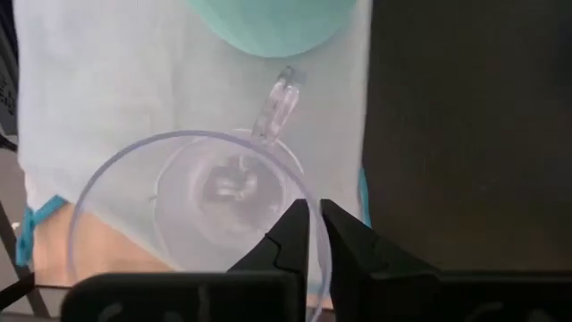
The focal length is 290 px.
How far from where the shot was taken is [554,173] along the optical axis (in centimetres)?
16.1

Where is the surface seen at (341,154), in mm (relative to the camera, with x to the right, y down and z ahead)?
(29, -5, 158)

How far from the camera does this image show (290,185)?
0.157 metres

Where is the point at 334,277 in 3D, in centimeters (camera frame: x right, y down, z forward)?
(1.4, 3.3, 8.4)

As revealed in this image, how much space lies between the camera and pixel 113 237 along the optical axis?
174 millimetres

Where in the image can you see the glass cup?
[210,201]

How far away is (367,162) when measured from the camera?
167mm

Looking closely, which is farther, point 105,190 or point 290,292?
point 105,190

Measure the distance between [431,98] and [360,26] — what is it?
5.6 centimetres

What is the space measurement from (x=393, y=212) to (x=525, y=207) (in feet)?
0.245

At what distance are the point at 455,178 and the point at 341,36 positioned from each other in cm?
10.3

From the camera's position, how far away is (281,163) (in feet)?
0.515

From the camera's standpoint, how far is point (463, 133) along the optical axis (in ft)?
0.533

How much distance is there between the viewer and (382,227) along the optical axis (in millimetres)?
171

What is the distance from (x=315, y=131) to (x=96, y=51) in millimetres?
133

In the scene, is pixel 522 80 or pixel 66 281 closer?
pixel 522 80

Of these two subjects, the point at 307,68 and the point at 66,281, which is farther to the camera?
the point at 66,281

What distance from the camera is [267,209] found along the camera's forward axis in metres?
0.158
